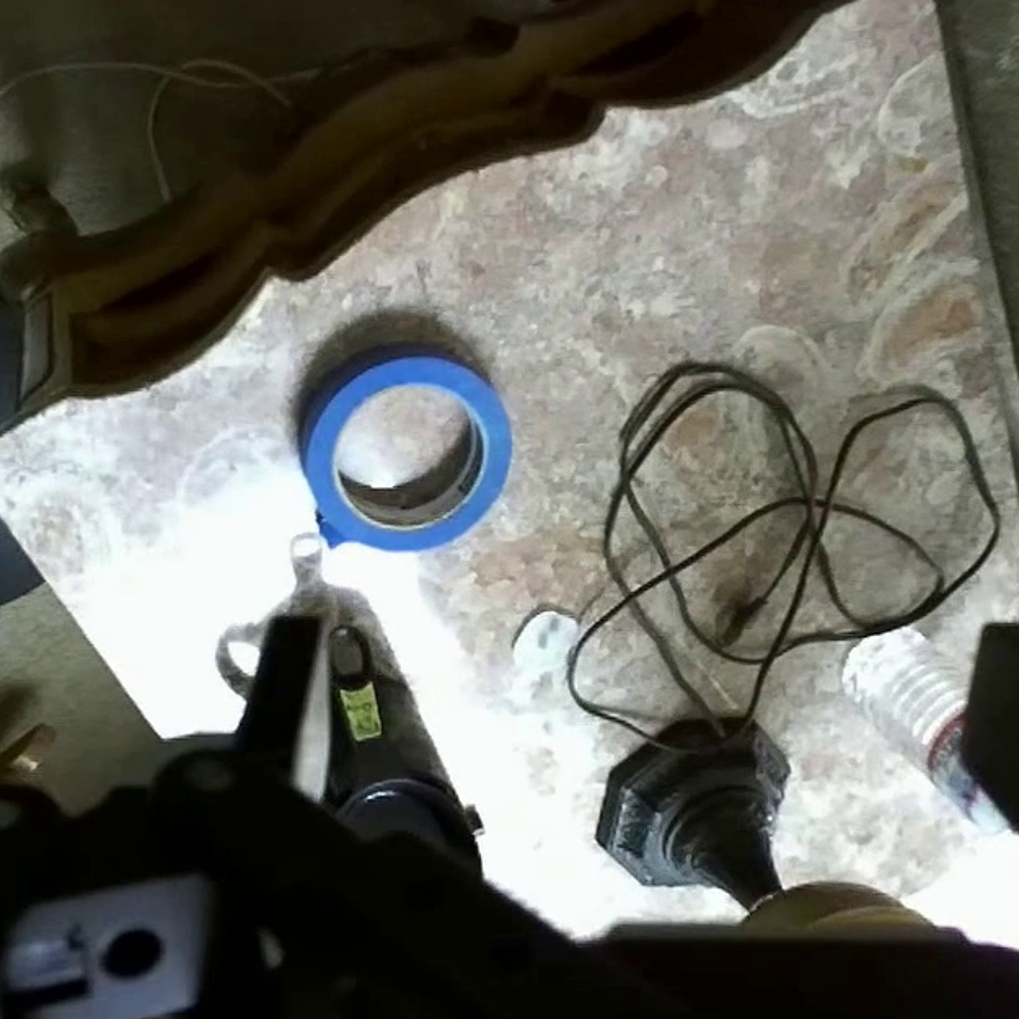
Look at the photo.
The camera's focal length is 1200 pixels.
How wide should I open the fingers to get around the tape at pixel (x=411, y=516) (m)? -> 0.108 m
